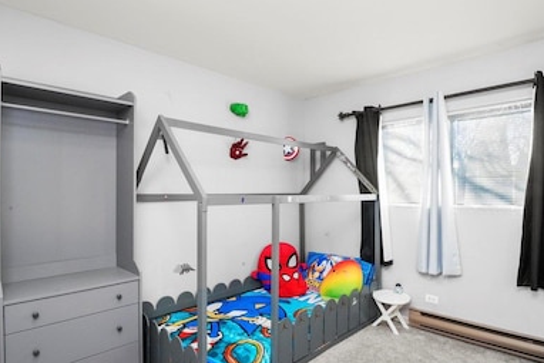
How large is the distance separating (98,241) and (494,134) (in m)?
3.24

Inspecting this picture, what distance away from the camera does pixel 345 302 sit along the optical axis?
111 inches

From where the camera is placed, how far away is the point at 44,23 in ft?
8.02

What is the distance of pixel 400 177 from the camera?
3.24 m

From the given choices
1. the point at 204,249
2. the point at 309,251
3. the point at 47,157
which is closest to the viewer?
the point at 204,249

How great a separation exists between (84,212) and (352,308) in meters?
2.28

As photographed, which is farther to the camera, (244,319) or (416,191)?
(416,191)

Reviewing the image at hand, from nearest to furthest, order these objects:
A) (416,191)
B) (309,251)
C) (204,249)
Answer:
1. (204,249)
2. (416,191)
3. (309,251)

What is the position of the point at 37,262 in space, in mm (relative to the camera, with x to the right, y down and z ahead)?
(-1511, 540, 2346)

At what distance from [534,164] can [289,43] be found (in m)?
2.10

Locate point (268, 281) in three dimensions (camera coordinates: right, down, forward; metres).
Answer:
(-0.01, 1.03, 3.41)

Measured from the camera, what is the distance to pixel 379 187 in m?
3.33

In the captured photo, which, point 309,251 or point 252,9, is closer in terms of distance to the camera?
point 252,9

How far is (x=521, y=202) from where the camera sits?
8.05 ft

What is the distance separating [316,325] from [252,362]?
25.3 inches

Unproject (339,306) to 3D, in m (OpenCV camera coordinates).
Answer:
(0.60, 1.07, 2.76)

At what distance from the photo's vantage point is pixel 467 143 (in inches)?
108

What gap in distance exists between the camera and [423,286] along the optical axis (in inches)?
118

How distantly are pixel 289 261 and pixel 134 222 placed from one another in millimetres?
1534

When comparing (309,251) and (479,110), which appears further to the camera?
(309,251)

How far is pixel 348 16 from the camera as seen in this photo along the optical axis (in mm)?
2201

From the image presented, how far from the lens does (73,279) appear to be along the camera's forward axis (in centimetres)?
228

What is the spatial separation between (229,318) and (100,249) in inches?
43.1
